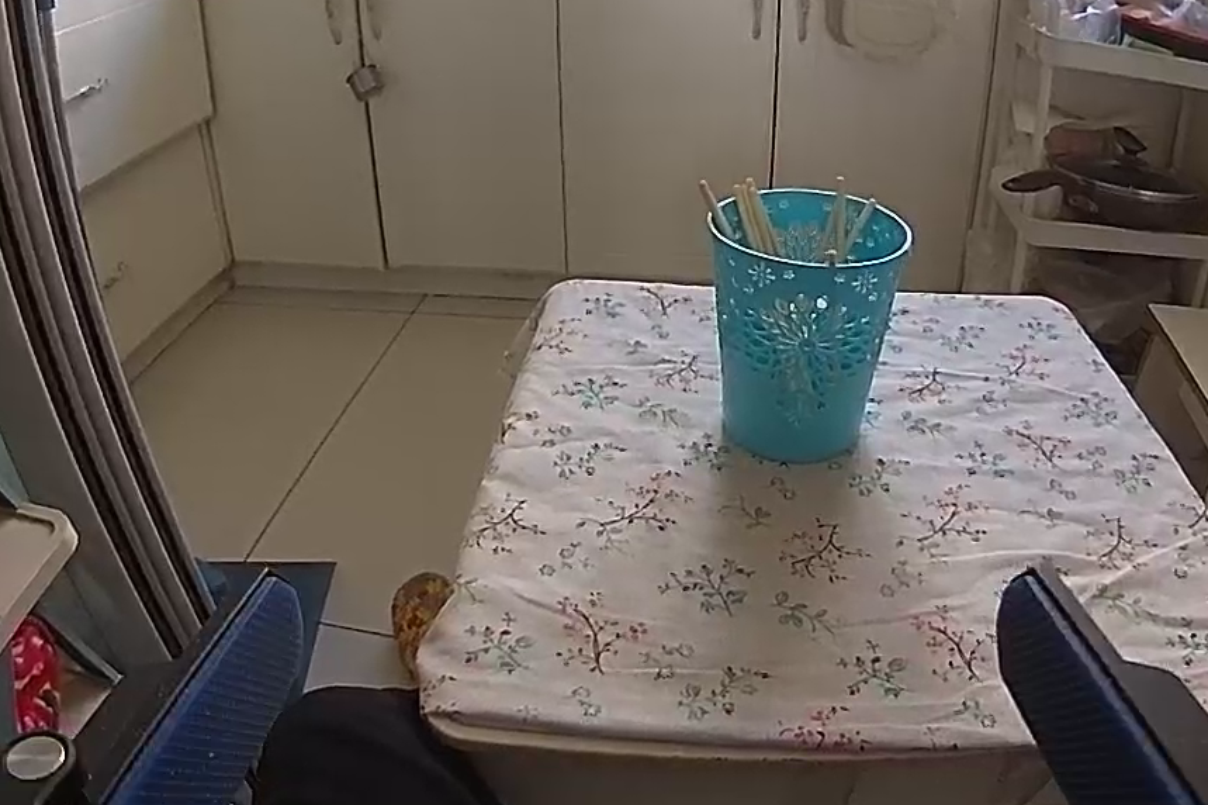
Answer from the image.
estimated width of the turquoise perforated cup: 4in
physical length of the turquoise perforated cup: 8in
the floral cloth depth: 20in
